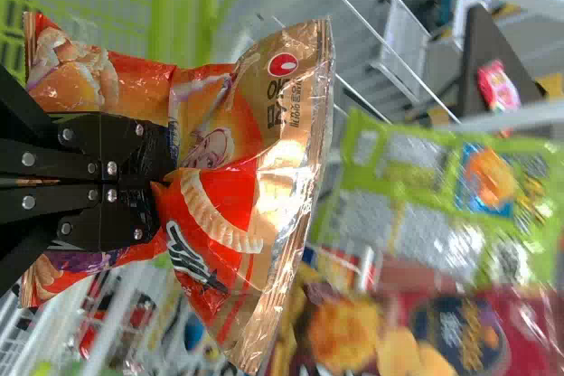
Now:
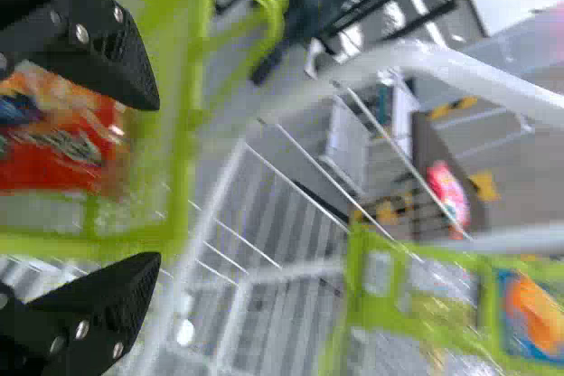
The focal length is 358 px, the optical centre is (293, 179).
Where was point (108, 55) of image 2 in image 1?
moved
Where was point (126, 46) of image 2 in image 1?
moved
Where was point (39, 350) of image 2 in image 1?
on the gripper
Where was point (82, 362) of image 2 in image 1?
on the gripper
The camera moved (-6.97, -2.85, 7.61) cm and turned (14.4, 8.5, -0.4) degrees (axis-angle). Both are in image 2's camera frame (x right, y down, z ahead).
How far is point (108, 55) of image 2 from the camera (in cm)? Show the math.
In image 1: it moved, so can't triangulate
Estimated depth ≈ 13.2 cm
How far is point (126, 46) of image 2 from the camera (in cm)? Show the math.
In image 1: it moved, so can't triangulate
Estimated depth ≈ 13.7 cm
